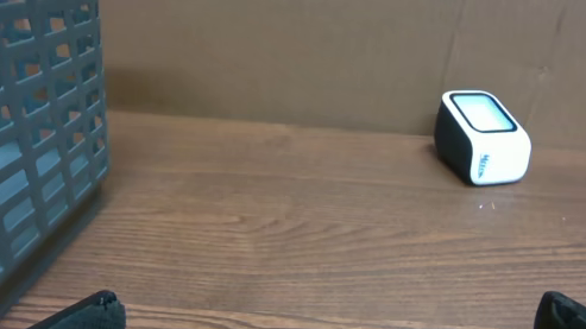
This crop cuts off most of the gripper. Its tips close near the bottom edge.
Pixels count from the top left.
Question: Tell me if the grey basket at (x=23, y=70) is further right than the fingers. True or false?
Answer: False

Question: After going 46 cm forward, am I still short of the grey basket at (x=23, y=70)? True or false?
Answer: False

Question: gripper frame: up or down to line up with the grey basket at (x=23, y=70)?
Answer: Up

